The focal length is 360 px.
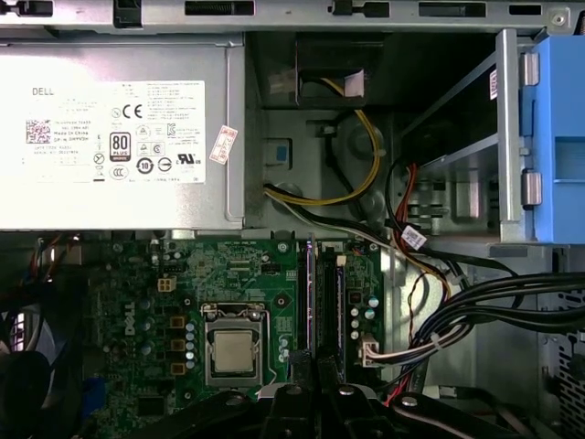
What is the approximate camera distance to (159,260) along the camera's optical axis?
28.9 centimetres

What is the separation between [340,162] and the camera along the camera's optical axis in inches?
11.84

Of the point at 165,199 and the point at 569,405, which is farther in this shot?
the point at 569,405

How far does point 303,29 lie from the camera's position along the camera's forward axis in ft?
0.47

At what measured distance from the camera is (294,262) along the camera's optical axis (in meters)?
0.29

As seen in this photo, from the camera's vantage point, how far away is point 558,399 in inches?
11.72

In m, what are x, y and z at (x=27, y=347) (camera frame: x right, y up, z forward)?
(-0.152, -0.071, 0.207)

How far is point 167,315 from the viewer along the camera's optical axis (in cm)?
28.8

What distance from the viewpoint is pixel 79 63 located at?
0.487 ft

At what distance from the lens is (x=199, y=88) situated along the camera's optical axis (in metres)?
0.15

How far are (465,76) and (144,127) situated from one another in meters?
0.16

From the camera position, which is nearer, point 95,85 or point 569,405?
point 95,85

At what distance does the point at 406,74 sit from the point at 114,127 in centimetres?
15.5

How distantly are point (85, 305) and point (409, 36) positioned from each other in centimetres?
29.2

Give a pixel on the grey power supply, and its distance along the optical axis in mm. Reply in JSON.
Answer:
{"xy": [120, 137], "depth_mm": 149}

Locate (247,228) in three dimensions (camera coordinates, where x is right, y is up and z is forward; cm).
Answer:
(-1.9, -0.2, 16.2)

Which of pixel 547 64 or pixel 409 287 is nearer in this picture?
pixel 547 64

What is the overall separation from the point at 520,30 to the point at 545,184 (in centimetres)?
6.2
